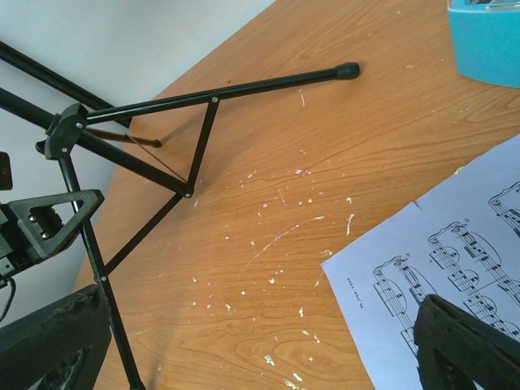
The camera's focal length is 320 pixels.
* **TCP to the white page along tool axis:** 4.6 inches
* **sideways move to the white page:** Right 5.1 inches
